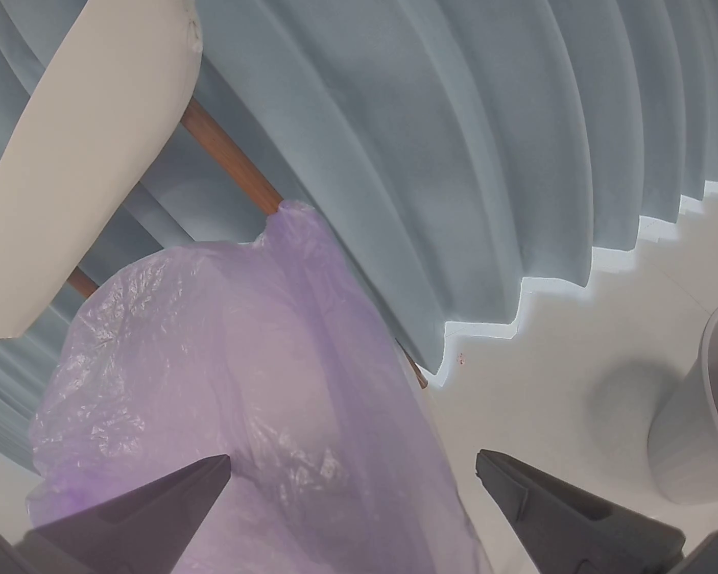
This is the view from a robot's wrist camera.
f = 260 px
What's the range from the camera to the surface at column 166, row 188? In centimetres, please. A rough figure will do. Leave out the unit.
30

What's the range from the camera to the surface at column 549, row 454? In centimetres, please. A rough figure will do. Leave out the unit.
33

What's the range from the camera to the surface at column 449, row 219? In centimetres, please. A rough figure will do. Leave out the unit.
43

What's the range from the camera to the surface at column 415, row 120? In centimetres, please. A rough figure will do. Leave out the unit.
33

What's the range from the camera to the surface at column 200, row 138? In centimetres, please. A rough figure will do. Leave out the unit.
23

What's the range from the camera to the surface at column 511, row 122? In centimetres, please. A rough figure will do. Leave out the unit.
37

